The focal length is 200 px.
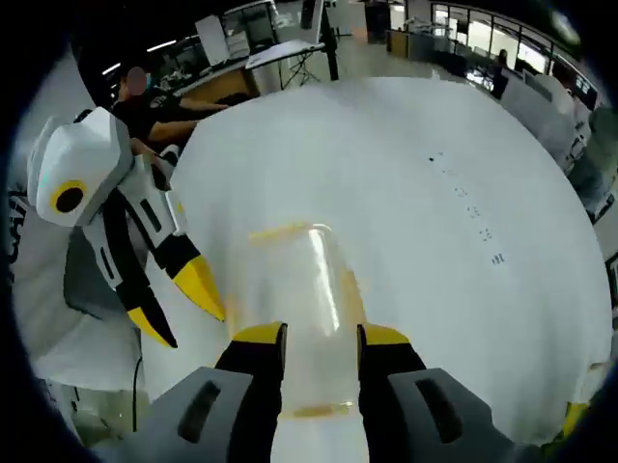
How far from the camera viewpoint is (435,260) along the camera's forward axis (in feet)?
0.77

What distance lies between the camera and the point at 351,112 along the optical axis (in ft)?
1.43

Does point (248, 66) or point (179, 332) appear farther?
point (248, 66)

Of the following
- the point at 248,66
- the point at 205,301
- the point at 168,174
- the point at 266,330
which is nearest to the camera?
the point at 266,330

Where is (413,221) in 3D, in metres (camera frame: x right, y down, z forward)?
(0.137, -0.019, 0.268)

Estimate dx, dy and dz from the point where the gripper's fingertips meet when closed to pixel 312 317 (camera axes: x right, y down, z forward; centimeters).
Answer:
(-1.7, 4.3, 10.0)

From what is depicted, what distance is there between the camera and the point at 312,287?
9.69 inches

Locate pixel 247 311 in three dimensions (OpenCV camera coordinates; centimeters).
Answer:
(-9.0, 9.9, 24.2)

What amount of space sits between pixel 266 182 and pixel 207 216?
12.7 cm

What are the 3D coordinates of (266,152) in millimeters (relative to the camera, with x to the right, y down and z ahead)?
(-104, -172, 395)

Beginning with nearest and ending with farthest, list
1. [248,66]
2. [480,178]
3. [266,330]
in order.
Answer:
[266,330]
[480,178]
[248,66]

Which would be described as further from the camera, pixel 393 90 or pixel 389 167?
pixel 393 90

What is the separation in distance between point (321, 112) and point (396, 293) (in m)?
0.45

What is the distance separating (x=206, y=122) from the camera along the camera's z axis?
0.57 m

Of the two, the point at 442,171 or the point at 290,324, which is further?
the point at 442,171

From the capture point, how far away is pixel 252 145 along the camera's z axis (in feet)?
1.38

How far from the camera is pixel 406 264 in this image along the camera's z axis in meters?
0.24

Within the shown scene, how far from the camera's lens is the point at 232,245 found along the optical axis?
295 millimetres

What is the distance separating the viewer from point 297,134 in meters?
0.41

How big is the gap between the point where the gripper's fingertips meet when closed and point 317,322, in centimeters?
10.8

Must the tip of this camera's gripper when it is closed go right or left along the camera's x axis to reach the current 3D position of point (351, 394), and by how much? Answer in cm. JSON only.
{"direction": "right", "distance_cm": 2.8}

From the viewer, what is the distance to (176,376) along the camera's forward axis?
198mm

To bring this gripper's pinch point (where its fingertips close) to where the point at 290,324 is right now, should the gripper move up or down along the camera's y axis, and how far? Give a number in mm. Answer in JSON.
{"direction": "down", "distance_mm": 52}

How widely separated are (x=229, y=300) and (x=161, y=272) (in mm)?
170

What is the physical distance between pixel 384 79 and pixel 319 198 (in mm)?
624

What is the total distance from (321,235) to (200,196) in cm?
27.1

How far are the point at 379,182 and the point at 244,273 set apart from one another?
9.73 inches
